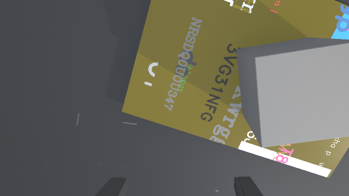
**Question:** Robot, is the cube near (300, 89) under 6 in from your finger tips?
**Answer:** yes

